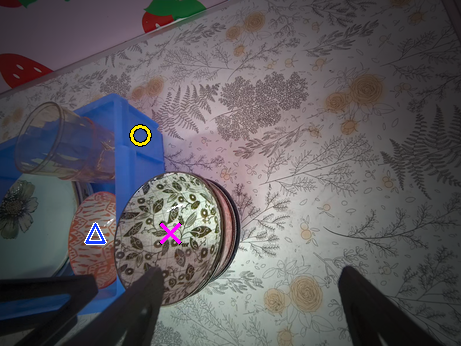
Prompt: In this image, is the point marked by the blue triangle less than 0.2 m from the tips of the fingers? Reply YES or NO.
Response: NO.

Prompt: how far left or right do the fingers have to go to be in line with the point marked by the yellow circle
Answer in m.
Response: 0.160 m to the left.

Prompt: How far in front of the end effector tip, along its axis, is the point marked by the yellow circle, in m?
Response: 0.215 m.

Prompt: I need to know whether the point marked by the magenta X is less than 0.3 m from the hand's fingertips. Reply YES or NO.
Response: YES.

